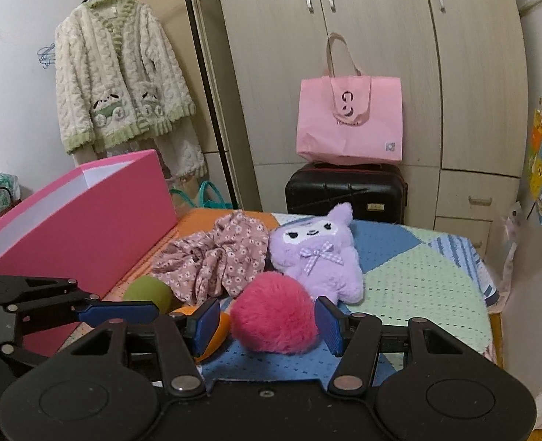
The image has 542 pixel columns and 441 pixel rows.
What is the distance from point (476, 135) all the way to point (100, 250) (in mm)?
1027

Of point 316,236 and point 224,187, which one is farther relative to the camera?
point 224,187

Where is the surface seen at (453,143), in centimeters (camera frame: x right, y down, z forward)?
(61.0, -26.8, 74.7)

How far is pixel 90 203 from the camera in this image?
0.782 feet

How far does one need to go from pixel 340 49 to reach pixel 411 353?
0.914 meters

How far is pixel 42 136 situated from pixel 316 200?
1.448 metres

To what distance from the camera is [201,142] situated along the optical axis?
125.2 cm

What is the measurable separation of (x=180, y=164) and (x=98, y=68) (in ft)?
1.961

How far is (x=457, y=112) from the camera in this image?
69.1 centimetres

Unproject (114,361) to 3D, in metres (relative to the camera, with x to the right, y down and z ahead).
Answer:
(-0.042, 0.037, 0.057)

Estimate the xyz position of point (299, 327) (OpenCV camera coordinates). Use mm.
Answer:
(18, 65, 158)

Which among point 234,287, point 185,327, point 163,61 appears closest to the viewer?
point 185,327

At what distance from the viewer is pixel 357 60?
73.9cm

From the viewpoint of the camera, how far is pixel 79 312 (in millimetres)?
140

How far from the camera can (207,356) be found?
0.170m

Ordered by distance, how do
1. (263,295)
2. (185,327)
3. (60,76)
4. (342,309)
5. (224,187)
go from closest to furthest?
1. (185,327)
2. (263,295)
3. (342,309)
4. (60,76)
5. (224,187)

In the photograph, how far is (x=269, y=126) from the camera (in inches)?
38.08

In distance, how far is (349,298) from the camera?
0.193 m

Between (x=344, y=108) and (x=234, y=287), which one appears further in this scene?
(x=344, y=108)

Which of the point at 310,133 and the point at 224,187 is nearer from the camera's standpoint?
the point at 310,133

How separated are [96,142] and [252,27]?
68.6 centimetres

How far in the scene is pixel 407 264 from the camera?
0.769 ft

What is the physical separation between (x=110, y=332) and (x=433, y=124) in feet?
3.145
